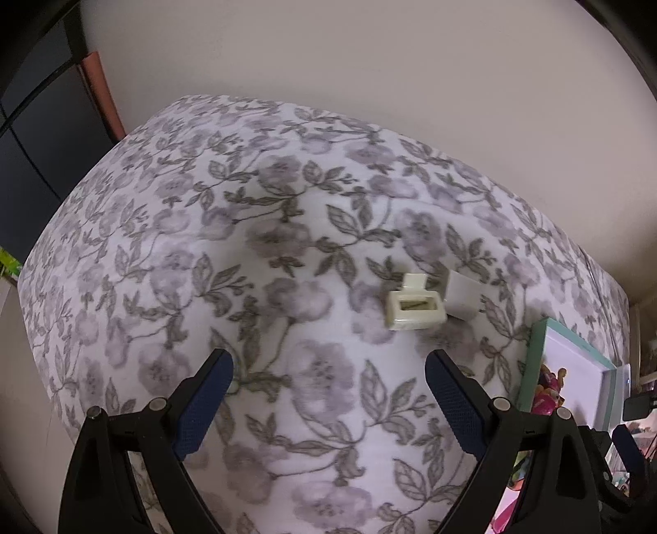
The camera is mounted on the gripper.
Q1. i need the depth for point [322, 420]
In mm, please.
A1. 197 mm

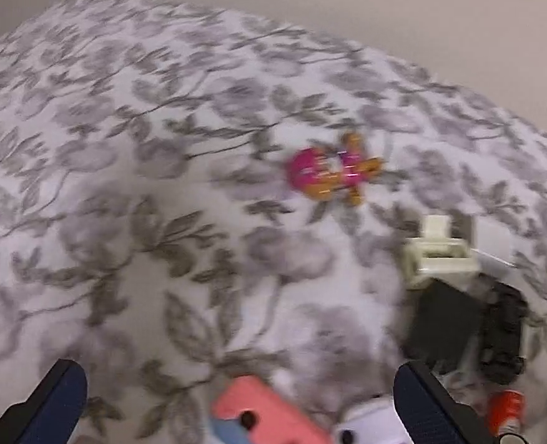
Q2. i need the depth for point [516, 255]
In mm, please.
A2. 291 mm

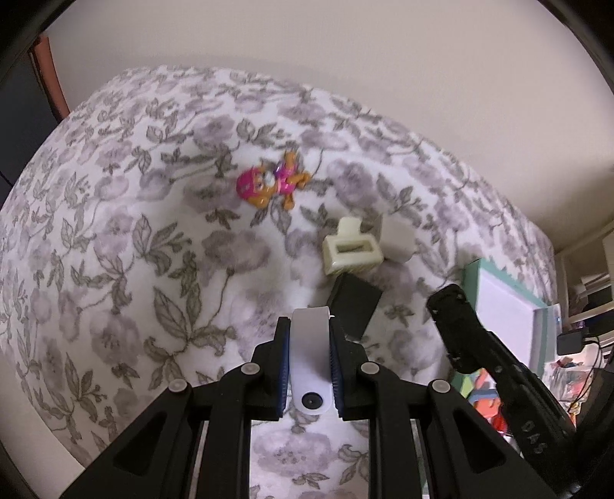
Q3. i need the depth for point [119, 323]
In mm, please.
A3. 176 mm

